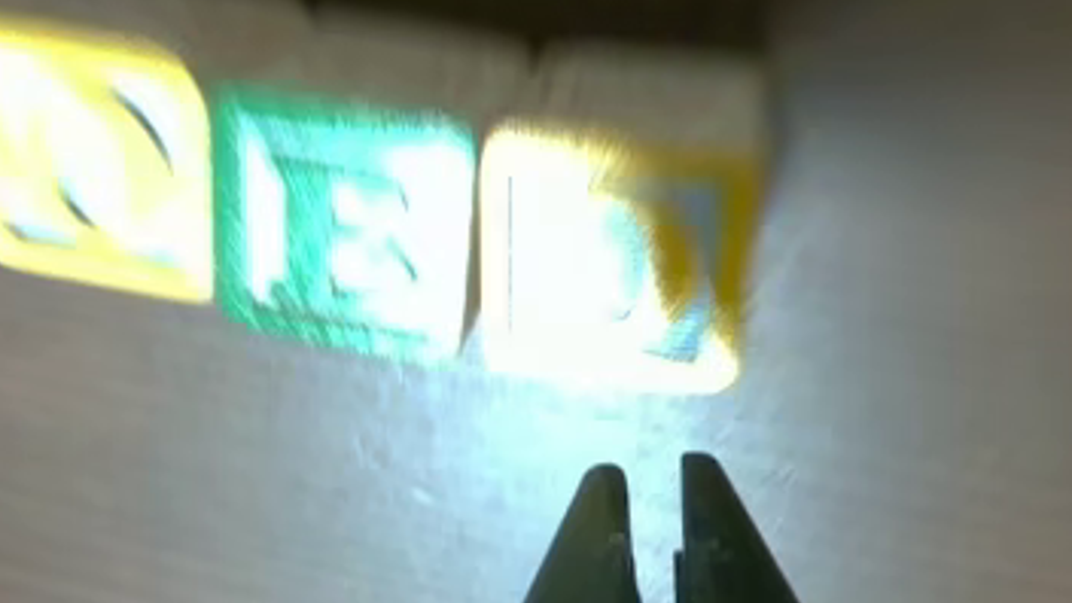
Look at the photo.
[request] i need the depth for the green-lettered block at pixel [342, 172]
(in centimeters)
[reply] 11 cm
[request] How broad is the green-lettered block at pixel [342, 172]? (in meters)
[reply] 0.03 m
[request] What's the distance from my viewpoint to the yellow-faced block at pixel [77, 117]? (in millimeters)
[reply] 107 mm
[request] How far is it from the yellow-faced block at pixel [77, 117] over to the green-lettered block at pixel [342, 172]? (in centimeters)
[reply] 3 cm
